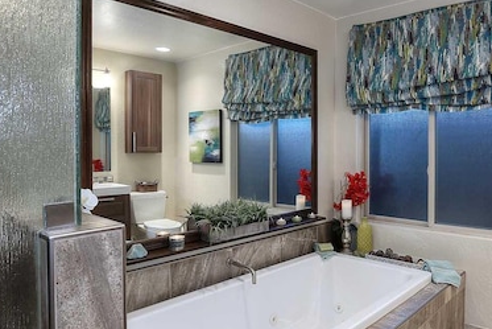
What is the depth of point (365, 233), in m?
3.246
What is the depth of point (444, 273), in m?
2.674
